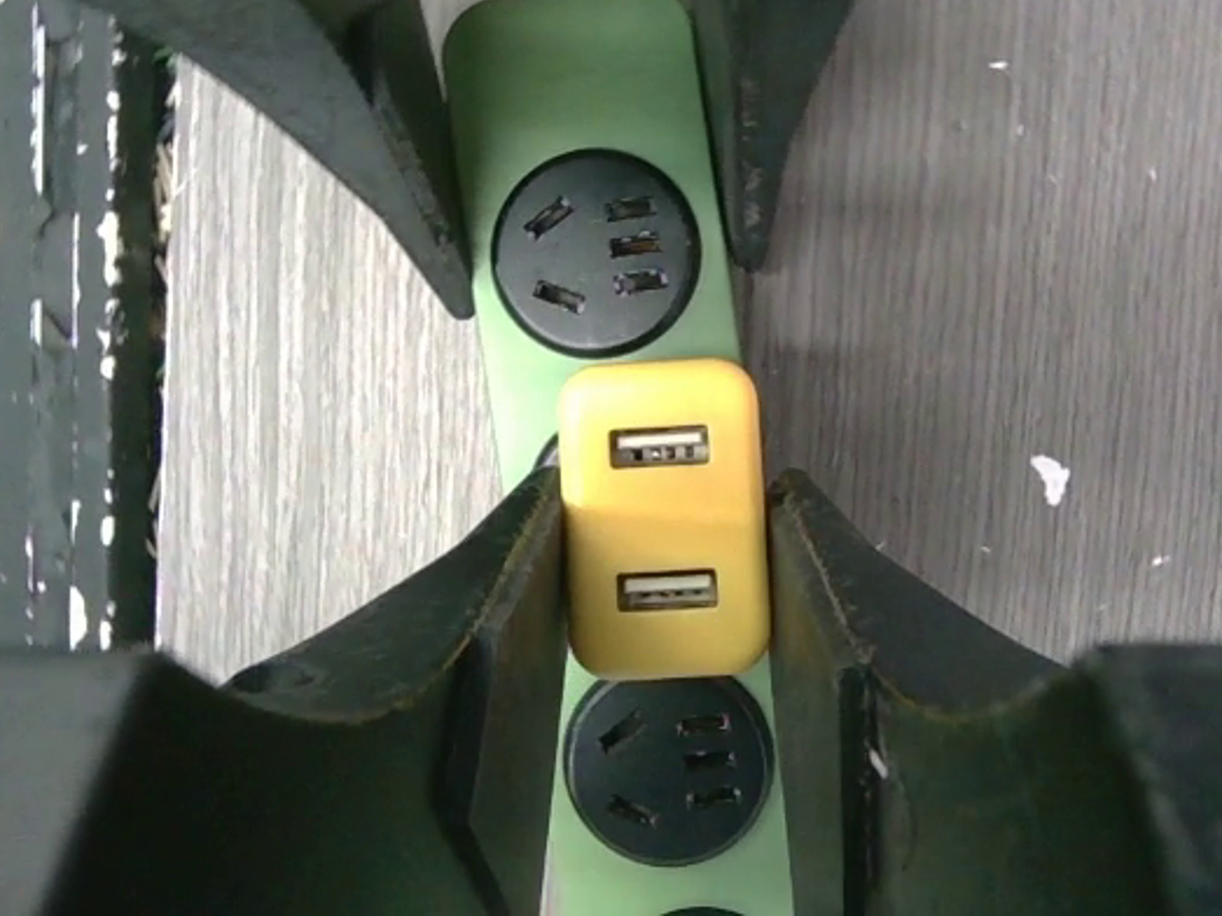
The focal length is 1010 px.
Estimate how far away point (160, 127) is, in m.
0.22
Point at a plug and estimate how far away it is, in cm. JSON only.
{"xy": [657, 419], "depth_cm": 12.5}
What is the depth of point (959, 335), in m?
0.20
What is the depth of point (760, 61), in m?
0.14
